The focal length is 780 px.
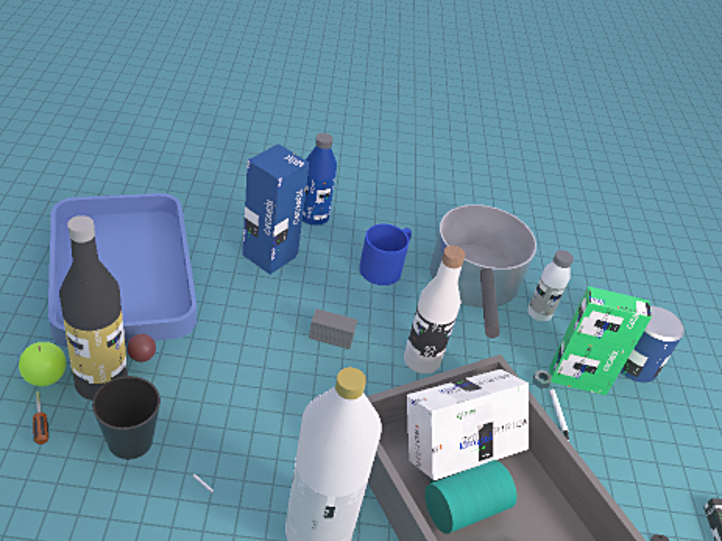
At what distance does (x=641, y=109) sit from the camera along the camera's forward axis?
1.962 metres

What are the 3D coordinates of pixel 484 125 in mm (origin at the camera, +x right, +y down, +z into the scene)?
(283, -334, 1803)

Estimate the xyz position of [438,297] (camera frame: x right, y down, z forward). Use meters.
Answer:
(0.112, 0.038, 1.129)

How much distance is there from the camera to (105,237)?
1.345 m

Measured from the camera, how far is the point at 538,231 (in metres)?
1.541

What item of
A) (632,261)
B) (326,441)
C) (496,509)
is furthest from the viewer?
(632,261)

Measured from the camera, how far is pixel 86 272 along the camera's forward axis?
3.146ft

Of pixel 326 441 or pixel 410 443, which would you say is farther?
pixel 410 443

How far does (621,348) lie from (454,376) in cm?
25.9

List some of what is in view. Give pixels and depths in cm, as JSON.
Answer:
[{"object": "block", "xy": [332, 329], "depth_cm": 122.3}, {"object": "bottle", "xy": [91, 314], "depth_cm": 98.1}]

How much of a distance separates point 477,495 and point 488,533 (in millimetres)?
71

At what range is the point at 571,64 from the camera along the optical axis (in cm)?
209.1

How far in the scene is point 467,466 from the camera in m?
1.049

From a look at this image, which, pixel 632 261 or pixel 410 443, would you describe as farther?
pixel 632 261

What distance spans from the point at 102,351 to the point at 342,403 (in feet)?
1.319

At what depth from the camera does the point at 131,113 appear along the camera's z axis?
1640 millimetres

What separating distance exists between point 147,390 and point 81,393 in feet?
0.417

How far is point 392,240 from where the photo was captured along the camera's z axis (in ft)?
4.545
